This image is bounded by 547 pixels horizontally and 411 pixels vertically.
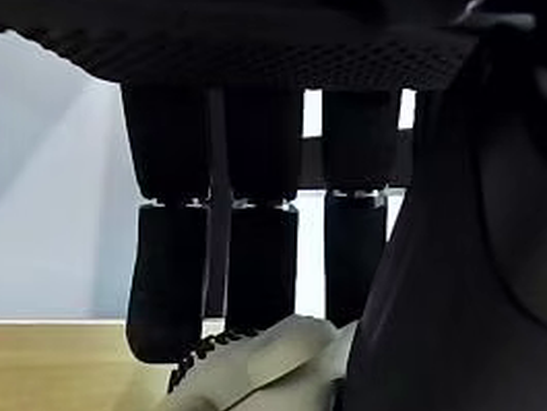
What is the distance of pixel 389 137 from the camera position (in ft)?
0.45

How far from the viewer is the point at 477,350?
0.06m

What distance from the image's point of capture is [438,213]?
0.06 metres

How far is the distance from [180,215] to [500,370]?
3.78 inches

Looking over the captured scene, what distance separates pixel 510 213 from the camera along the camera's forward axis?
0.183 ft

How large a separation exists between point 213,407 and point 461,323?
0.189 ft

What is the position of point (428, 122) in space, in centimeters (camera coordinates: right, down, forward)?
(2.0, -1.0, 7.6)

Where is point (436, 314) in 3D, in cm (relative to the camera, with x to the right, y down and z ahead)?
(1.8, 1.2, 6.5)

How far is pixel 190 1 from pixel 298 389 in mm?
64

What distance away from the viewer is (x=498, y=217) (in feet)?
0.19

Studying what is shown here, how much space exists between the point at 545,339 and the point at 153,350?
10.2cm

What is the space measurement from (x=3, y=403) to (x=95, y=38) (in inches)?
5.35

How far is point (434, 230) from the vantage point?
64 millimetres

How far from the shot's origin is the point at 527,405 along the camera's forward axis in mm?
62

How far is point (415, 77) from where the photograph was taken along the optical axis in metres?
0.09

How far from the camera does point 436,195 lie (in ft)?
0.21

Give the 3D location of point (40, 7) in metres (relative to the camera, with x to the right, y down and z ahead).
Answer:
(-0.022, -0.019, 0.061)
